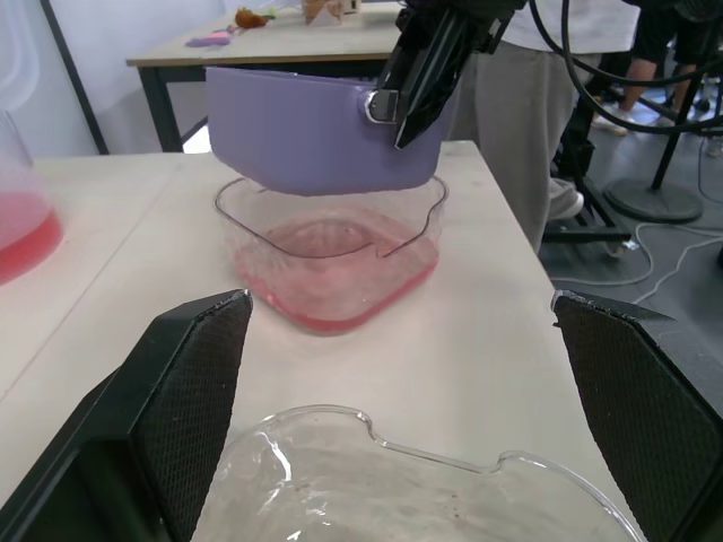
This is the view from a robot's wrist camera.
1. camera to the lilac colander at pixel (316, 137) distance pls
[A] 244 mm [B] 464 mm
[A] 244 mm
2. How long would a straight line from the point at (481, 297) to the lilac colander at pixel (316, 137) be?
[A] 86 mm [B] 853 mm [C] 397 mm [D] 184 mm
[D] 184 mm
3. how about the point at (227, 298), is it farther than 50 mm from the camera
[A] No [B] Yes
[B] Yes
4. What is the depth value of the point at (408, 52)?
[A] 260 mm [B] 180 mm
[A] 260 mm
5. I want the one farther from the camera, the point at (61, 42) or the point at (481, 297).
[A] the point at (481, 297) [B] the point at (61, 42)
[B] the point at (61, 42)
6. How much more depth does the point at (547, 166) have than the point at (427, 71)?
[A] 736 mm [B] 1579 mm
[A] 736 mm
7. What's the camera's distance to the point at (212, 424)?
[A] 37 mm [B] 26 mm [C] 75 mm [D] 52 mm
[C] 75 mm
